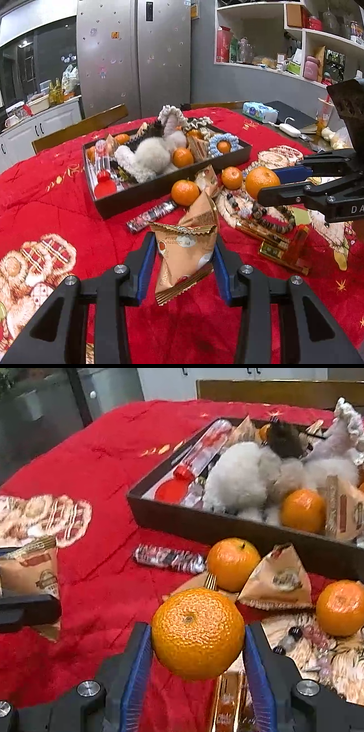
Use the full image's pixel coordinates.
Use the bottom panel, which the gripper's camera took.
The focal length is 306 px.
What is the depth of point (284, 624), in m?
0.208
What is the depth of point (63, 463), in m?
0.492
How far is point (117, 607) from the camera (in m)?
0.244
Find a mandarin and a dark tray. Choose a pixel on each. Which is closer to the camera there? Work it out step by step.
Mandarin: at (198, 633), depth ≈ 10.8 cm
Dark tray: at (302, 541), depth ≈ 21.8 cm
Comparison: 10.8 < 21.8
Closer: mandarin
